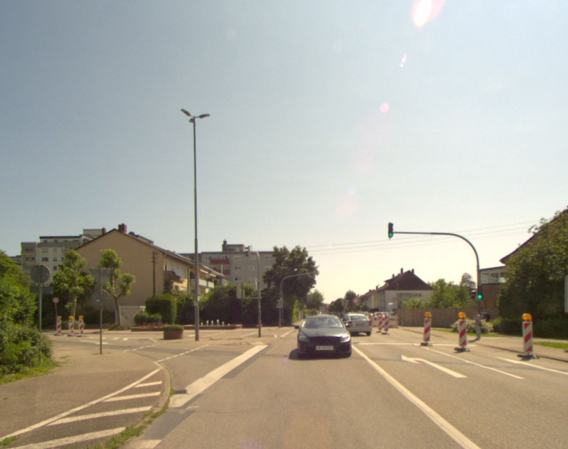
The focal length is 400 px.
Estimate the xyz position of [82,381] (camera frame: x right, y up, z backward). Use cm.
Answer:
(-506, -390, -969)

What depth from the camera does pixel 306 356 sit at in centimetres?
1270

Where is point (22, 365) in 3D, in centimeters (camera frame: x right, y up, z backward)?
(-729, -391, -1096)

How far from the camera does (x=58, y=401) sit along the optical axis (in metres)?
7.52

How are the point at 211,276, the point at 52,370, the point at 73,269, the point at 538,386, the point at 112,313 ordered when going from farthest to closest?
1. the point at 211,276
2. the point at 73,269
3. the point at 112,313
4. the point at 52,370
5. the point at 538,386

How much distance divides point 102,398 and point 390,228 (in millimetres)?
18886

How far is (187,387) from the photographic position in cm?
900

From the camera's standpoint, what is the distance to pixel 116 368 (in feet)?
39.4

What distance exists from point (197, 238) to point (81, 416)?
57.3ft

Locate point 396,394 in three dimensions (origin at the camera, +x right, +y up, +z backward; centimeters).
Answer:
(229, -339, -750)

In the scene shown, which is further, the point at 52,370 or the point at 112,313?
the point at 112,313

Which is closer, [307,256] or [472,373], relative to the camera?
[472,373]

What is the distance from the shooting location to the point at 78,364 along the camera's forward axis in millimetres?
12965

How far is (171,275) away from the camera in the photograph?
51.5 metres

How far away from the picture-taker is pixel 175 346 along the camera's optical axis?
64.8 ft

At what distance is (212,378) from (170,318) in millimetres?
38105

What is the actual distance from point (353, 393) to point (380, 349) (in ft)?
32.3

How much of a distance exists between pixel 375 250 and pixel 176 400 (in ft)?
128

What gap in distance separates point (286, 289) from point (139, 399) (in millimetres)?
41711

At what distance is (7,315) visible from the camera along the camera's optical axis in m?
10.6

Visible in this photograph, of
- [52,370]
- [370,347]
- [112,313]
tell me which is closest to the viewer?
[52,370]

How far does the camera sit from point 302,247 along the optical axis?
53109mm

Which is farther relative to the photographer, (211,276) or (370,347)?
(211,276)
